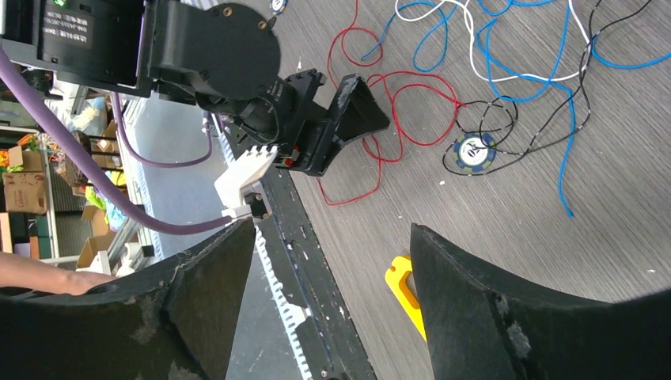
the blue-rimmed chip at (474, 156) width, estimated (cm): 4.0
